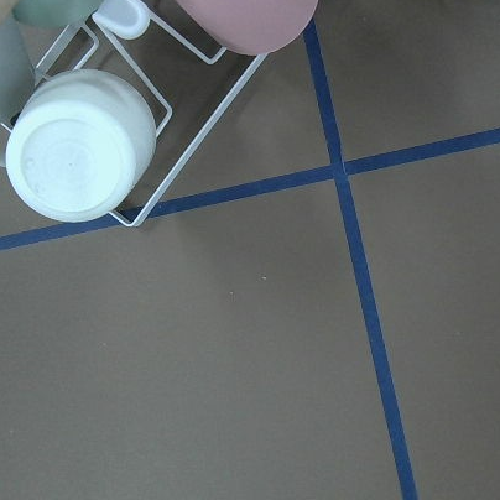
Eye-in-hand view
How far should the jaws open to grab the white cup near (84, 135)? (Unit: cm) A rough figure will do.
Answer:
6cm
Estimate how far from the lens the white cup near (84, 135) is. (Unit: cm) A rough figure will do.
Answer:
26cm
